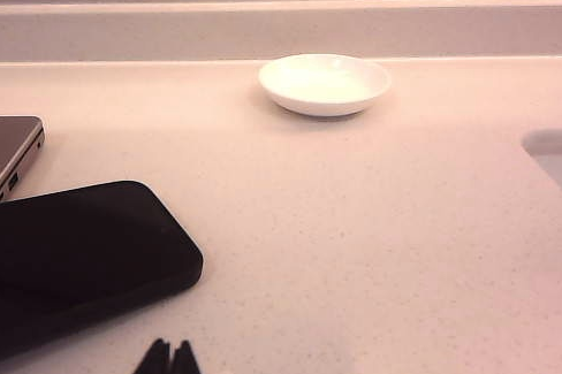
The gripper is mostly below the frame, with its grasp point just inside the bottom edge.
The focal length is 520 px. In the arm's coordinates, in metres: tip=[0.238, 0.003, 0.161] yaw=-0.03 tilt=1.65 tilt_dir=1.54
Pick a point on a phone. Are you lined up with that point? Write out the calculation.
Phone: at (10, 258)
Spot straight below the gripper: below the picture
Error right in the picture ≈ -0.087 m
Error up in the picture ≈ 0.114 m
Picture right, in the arm's axes = (cos(yaw), sin(yaw)) = (cos(-0.03), sin(-0.03)) = (1.000, -0.030)
Picture up, in the arm's axes = (-sin(yaw), cos(yaw)) = (0.030, 1.000)
Move = error right × picture right + error up × picture up = -0.087 × (1.000, -0.030) + 0.114 × (0.030, 1.000) = (-0.084, 0.117) m
Target = tip + move = (0.238, 0.003) + (-0.084, 0.117) = (0.154, 0.120) m
Length of the move = √((-0.084)² + 0.117²) = 0.144 m
Lined up (within 0.02 m)? 0.144 ≥ 0.02, so no
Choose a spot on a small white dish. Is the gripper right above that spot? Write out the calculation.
Small white dish: at (326, 84)
Spot straight below the gripper: below the picture
Error right in the picture ≈ 0.086 m
Error up in the picture ≈ 0.350 m
Picture right, in the arm's axes = (cos(yaw), sin(yaw)) = (cos(-0.03), sin(-0.03)) = (1.000, -0.030)
Picture up, in the arm's axes = (-sin(yaw), cos(yaw)) = (0.030, 1.000)
Move = error right × picture right + error up × picture up = 0.086 × (1.000, -0.030) + 0.350 × (0.030, 1.000) = (0.096, 0.347) m
Target = tip + move = (0.238, 0.003) + (0.096, 0.347) = (0.334, 0.350) m
Length of the move = √(0.096² + 0.347²) = 0.360 m
Lined up (within 0.02 m)? 0.360 ≥ 0.02, so no
